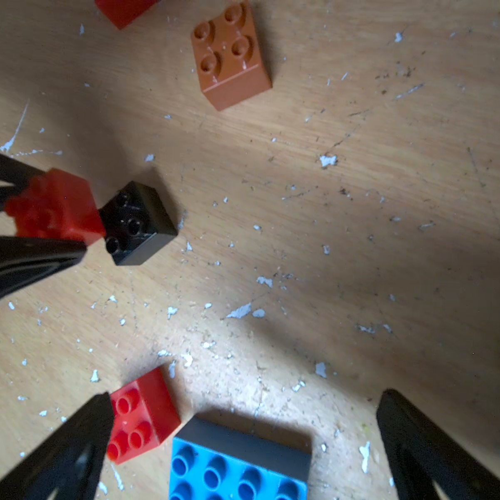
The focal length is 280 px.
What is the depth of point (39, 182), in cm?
12.5
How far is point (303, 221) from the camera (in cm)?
13.5
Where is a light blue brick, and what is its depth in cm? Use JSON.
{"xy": [228, 464], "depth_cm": 12.4}
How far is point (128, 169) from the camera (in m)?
0.17
